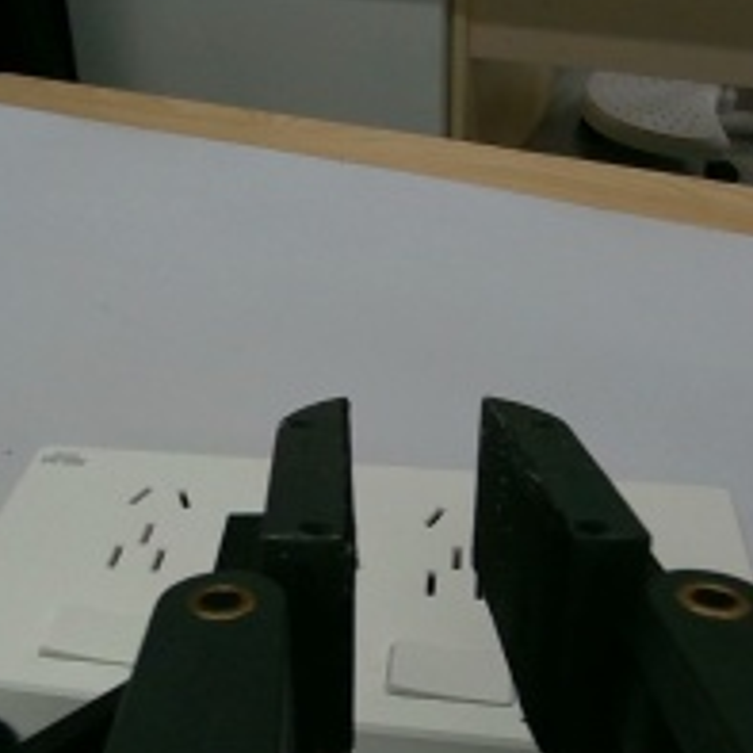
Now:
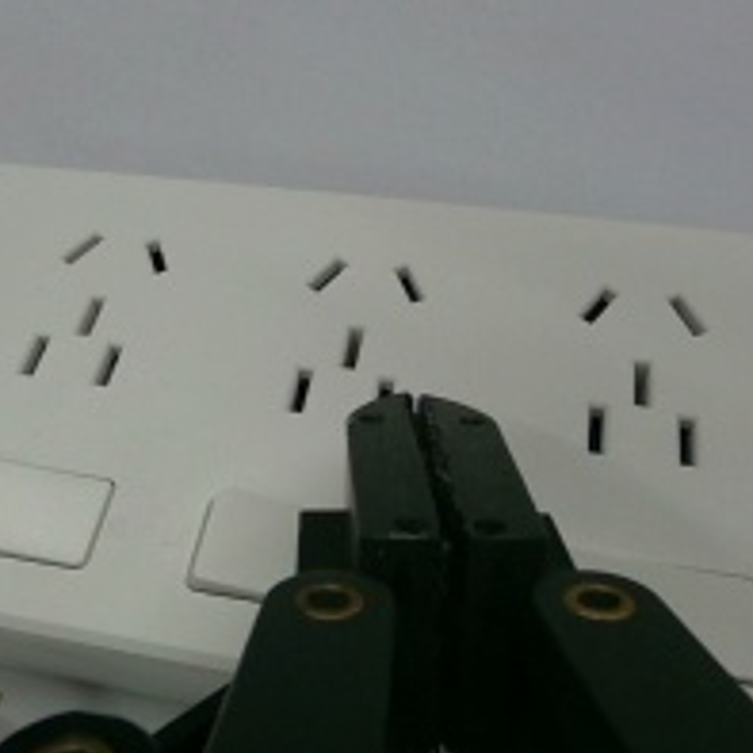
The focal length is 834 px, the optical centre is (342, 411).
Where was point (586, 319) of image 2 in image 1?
[428, 525]
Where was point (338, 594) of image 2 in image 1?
on the gripper
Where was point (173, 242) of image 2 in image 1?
[194, 491]
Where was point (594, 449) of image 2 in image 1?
[429, 594]
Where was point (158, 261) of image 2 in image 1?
[185, 502]
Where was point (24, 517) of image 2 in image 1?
[114, 642]
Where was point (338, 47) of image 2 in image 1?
[292, 366]
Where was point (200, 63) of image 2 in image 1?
[204, 378]
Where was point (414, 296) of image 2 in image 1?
hidden
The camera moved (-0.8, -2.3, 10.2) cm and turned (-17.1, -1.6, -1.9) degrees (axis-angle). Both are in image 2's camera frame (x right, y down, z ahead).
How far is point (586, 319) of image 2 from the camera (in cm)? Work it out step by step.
In image 1: (428, 525)
Lens distortion: small
Corrected for the turn = (428, 525) rotated by (17.1, 1.6, 1.9) degrees = (452, 277)
Shift in x = 452 - 586 = -134 px
Pixels from centre = 452 - 342 = 110 px
Depth = (focal length · move right - pixels from centre · move ahead) / shift = (834 · (-0.8) - 110 · 10.2) / (-134) = (-667.2 - 1122) / (-134) = -1789.2 / (-134) = 13.4 cm
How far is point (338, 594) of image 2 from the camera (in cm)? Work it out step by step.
In image 1: it moves with the camera, so can't triangulate
Depth by eye ≈ 7.4 cm
